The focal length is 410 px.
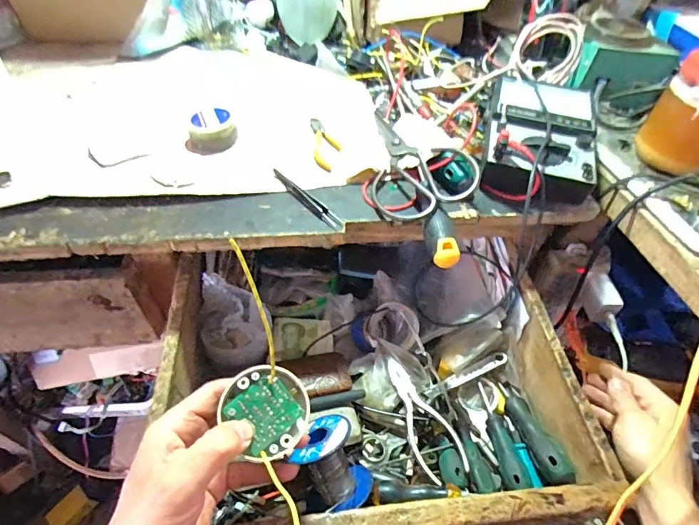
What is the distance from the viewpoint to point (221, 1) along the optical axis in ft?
2.006

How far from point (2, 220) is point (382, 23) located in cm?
52.4

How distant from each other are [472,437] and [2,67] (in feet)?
2.531

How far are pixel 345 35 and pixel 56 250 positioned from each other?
52.5cm

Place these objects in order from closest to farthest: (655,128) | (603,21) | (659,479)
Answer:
(659,479), (655,128), (603,21)

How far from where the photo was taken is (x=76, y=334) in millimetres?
486

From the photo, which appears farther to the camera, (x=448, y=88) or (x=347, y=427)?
(x=448, y=88)

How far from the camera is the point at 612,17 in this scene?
1.730 feet

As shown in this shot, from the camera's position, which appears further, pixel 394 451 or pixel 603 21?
pixel 603 21

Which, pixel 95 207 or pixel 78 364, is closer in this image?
pixel 95 207

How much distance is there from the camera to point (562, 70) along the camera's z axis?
0.548 m

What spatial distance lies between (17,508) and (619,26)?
136.9 centimetres

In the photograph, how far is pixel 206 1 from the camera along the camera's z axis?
1.945ft

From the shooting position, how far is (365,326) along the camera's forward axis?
492mm

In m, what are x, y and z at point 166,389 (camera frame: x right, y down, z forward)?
(-0.167, 0.115, 0.372)

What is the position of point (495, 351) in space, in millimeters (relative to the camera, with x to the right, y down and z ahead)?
(170, 103, 473)

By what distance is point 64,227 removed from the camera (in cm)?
36.8

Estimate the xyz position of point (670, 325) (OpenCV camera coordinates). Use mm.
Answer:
(519, 102, 659)

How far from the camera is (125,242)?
36.2 centimetres

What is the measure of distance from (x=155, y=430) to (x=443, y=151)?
361 mm

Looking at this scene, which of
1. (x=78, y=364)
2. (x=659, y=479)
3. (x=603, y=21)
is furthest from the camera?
(x=78, y=364)

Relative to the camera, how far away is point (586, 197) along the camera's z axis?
42.2 cm

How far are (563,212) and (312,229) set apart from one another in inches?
10.15
